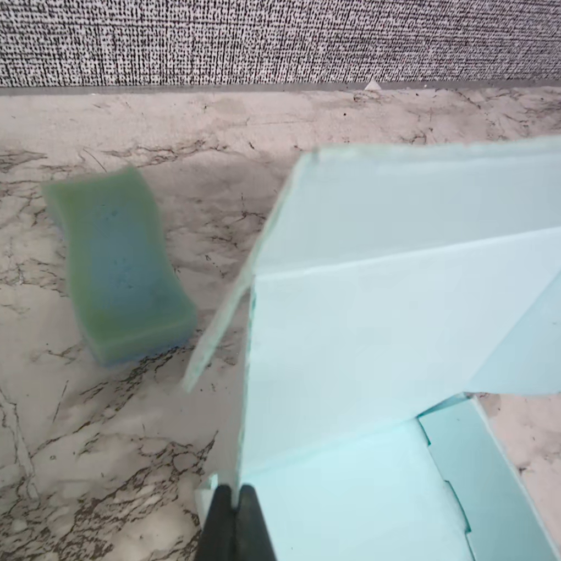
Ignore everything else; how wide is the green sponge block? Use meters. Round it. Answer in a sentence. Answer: I'd put it at 0.06 meters.
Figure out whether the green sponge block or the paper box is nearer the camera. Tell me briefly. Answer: Should be the paper box.
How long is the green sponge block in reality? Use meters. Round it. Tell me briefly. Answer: Somewhere around 0.11 meters.
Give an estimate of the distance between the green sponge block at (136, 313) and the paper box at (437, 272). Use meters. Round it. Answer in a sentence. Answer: I get 0.14 meters.
